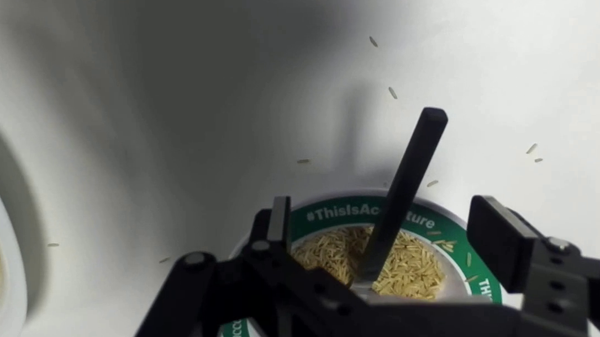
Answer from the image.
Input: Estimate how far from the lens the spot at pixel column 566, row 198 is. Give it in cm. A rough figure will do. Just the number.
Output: 24
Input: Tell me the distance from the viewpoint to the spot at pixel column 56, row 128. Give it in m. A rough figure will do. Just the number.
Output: 0.23
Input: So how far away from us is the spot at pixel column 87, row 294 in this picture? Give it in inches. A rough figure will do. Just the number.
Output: 11
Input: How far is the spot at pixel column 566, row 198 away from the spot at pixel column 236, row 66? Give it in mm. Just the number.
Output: 219
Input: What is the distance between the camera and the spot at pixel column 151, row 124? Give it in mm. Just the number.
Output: 231
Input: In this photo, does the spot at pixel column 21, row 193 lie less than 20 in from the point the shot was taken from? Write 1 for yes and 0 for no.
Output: 1
